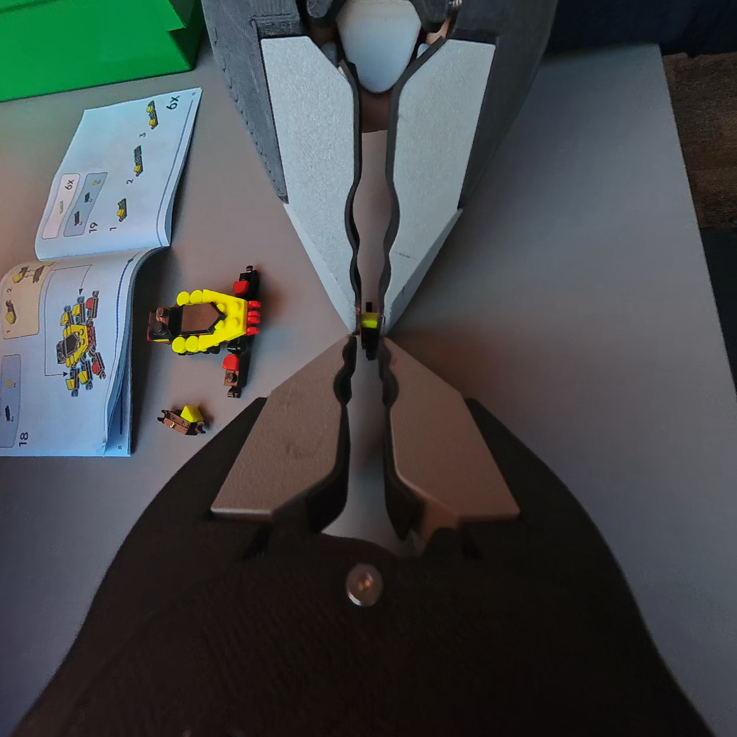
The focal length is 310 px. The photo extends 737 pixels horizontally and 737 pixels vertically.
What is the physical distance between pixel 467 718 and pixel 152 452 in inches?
7.02

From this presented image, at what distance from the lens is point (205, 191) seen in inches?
7.98

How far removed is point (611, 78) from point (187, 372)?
11.23 inches

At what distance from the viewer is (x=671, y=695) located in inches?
1.67

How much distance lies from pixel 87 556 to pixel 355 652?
18.8 cm

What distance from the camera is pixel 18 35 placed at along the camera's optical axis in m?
0.216

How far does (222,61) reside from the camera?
86 millimetres

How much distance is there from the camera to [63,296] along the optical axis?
0.178 meters

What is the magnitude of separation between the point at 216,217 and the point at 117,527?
18.4 centimetres

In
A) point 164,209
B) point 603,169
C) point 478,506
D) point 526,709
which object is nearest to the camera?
point 526,709

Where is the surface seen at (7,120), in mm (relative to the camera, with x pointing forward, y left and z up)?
(262, 306, 210)

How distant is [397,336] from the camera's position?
0.156 m

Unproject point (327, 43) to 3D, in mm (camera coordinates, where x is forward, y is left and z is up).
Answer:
(94, 13, 99)

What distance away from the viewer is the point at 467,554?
0.201 ft

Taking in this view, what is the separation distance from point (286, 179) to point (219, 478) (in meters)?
0.095

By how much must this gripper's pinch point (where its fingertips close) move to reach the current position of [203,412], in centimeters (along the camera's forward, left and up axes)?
(1.2, 8.7, -3.8)

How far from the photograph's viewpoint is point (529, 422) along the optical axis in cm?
13.6

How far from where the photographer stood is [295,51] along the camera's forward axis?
8.5cm

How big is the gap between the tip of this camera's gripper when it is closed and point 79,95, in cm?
33.0

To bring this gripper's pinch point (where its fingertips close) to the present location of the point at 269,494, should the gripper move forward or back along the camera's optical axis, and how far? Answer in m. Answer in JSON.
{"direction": "back", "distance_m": 0.085}

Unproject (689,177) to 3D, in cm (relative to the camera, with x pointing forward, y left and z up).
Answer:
(88.0, -91.5, 54.3)

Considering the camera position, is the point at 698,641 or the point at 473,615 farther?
the point at 698,641

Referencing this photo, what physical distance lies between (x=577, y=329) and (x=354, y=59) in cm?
13.7

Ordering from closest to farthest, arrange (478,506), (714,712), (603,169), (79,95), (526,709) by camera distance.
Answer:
1. (526,709)
2. (478,506)
3. (714,712)
4. (603,169)
5. (79,95)

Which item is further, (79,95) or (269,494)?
(79,95)

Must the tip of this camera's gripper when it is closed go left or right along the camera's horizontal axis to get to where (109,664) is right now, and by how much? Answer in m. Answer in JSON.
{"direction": "left", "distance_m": 0.035}

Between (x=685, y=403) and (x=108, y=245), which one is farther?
(x=108, y=245)
